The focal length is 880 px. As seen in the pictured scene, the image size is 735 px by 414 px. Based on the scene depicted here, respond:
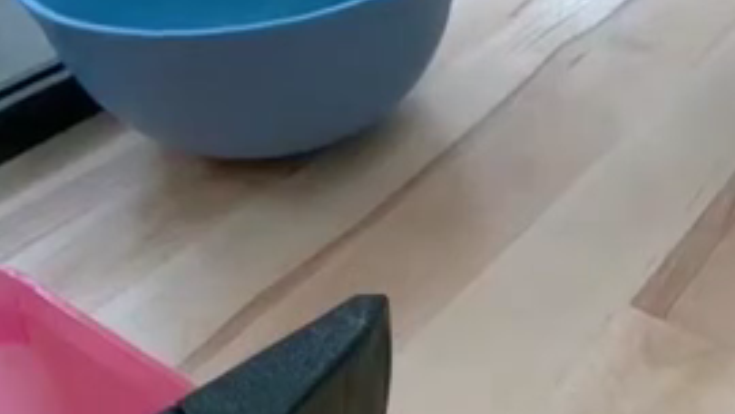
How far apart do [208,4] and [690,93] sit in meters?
0.20

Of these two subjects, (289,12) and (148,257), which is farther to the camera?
(289,12)

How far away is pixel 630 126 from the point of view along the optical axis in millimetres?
320

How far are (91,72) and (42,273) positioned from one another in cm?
6.5

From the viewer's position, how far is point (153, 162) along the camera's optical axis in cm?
34.4

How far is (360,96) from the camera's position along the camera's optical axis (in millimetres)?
294

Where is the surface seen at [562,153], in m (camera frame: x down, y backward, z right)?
(-0.019, -0.312, 0.070)

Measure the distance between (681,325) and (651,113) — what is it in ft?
0.36

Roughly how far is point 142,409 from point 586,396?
11.1 cm

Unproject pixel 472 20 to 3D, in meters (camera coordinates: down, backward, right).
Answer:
(-0.085, -0.401, 0.049)

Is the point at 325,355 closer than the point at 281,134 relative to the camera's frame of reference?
Yes

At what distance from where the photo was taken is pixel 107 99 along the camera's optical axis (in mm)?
302

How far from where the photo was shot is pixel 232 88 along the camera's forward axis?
275mm

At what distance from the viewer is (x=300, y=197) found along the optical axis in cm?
31.3

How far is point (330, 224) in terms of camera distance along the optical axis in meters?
0.30

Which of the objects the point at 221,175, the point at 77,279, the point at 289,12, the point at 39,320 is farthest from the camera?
the point at 289,12

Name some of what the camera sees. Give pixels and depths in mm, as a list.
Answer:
- blue bowl (251,1): 387 mm

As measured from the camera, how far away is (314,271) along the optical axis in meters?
0.28
